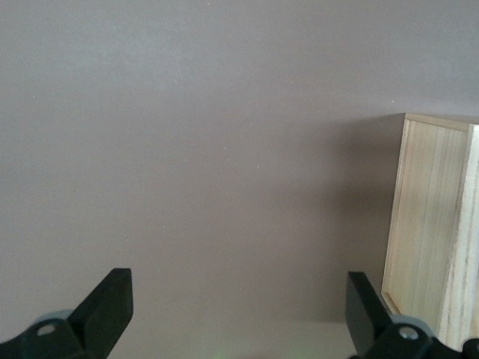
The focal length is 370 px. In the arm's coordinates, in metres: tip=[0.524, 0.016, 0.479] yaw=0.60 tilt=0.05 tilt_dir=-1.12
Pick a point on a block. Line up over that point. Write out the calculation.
Block: at (473, 259)
Where the gripper would land: (259, 153)
Gap right in the image: about 0.270 m
Gap up in the image: about -0.111 m
Image right, in the arm's axes = (cos(yaw), sin(yaw)) = (cos(0.60), sin(0.60)) = (0.825, 0.565)
Image up, in the arm's axes = (-sin(yaw), cos(yaw)) = (-0.565, 0.825)
Move = gap right * image right + gap up * image up = 0.270 * (0.825, 0.565) + (-0.111) * (-0.565, 0.825) = (0.285, 0.061) m
Target = tip + move = (0.524, 0.016) + (0.285, 0.061) = (0.809, 0.077) m
Distance to move = sqrt(0.285^2 + 0.061^2) = 0.291 m
Lined up before moving (within 0.02 m)? 0.291 >= 0.02, so no
